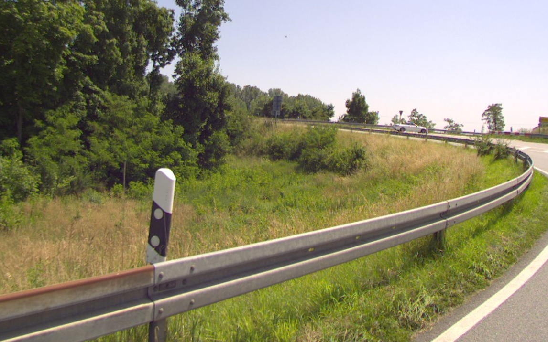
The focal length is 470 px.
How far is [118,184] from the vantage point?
33.3m

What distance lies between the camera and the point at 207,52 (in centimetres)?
3867

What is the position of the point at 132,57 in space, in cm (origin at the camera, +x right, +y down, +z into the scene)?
(-1171, -908, 3795)

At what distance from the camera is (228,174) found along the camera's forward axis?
38860 millimetres

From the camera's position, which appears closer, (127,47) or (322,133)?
(127,47)

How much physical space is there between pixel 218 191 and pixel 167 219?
421 inches

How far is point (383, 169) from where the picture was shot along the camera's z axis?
34.8m

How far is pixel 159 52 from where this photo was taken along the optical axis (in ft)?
174

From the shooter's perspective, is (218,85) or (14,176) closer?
(14,176)

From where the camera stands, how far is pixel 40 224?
2070 centimetres

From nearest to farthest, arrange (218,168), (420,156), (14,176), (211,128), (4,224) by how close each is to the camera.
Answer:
(4,224) < (14,176) < (420,156) < (211,128) < (218,168)

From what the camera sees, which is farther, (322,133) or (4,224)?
(322,133)

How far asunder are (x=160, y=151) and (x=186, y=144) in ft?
7.07

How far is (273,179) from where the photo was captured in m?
42.6

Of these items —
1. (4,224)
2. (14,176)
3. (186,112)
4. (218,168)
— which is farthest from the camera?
(218,168)

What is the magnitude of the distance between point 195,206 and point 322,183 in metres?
14.0

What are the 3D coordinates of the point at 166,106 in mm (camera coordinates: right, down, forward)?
(-8463, -4866, 36311)

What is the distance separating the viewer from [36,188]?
25985 millimetres

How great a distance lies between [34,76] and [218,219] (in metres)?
15.7

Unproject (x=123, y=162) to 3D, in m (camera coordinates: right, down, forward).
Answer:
(-9.67, -0.50, 29.84)

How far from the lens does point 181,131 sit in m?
34.2

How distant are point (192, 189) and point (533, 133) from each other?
33.1 m

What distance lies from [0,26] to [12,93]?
16.2ft
